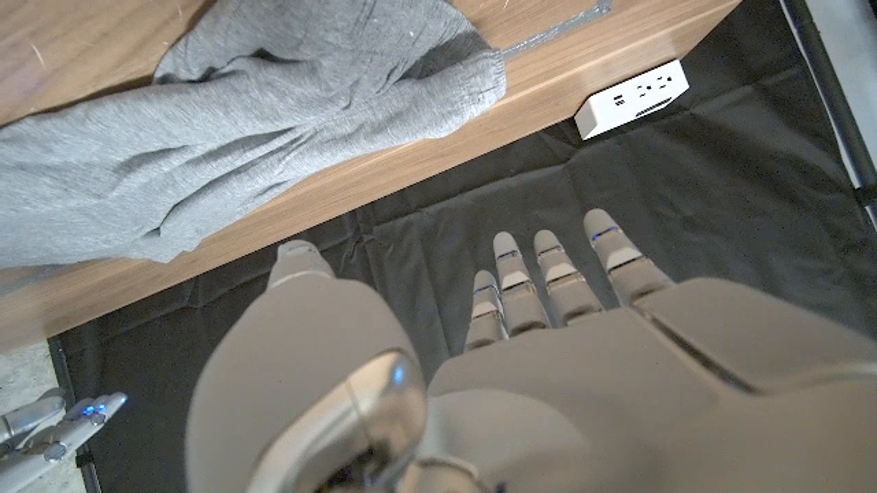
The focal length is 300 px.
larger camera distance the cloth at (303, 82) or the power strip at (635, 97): power strip
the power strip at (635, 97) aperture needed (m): 0.06
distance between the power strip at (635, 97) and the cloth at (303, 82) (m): 0.50
